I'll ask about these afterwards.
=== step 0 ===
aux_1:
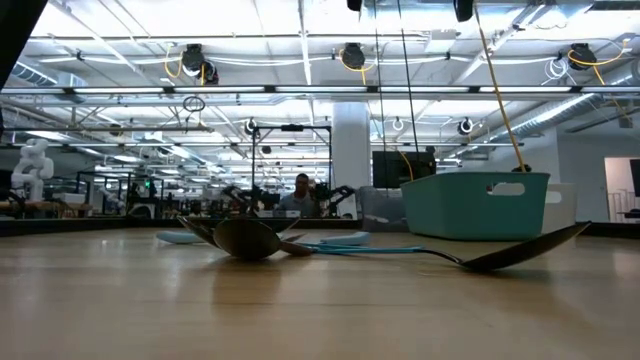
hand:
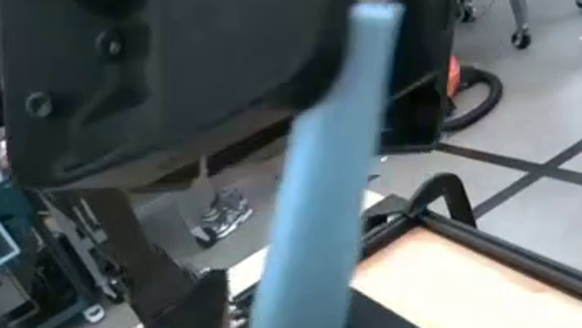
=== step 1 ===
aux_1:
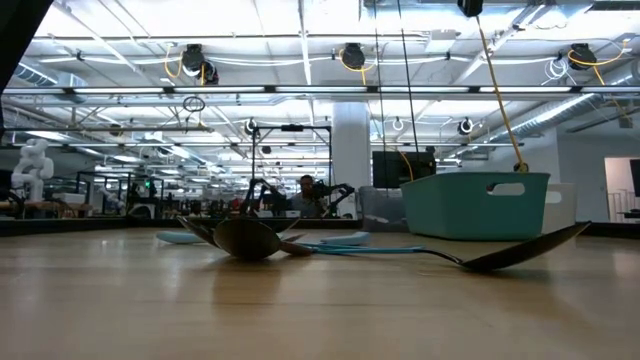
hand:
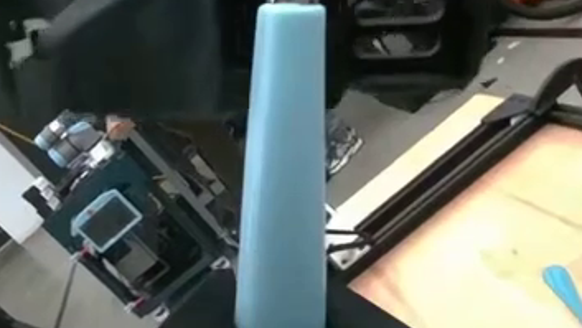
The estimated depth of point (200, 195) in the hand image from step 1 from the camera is 2.87 m.
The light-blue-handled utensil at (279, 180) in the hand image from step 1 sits 0.08 m from the camera.
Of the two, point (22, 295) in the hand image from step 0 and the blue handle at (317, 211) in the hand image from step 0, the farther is point (22, 295) in the hand image from step 0.
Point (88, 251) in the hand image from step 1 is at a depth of 2.66 m.
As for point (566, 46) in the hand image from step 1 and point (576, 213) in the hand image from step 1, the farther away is point (566, 46) in the hand image from step 1.
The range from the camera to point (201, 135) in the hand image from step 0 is 0.08 m.
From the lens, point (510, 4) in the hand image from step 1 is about 3.16 m away.
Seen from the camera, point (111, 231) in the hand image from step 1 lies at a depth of 2.63 m.
